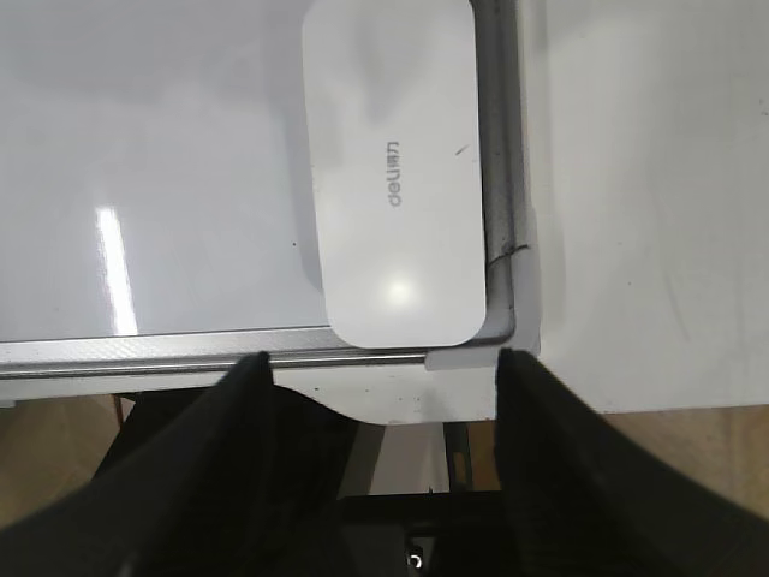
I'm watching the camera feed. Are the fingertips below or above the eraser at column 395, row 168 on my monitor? Below
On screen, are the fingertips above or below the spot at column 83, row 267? Below
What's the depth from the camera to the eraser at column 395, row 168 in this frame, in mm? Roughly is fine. Approx. 208 mm
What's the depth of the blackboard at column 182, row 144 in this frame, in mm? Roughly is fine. Approx. 251 mm
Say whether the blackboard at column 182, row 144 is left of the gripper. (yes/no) Yes
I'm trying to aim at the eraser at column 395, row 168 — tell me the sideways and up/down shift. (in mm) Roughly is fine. Right by 7 mm, then up by 19 mm
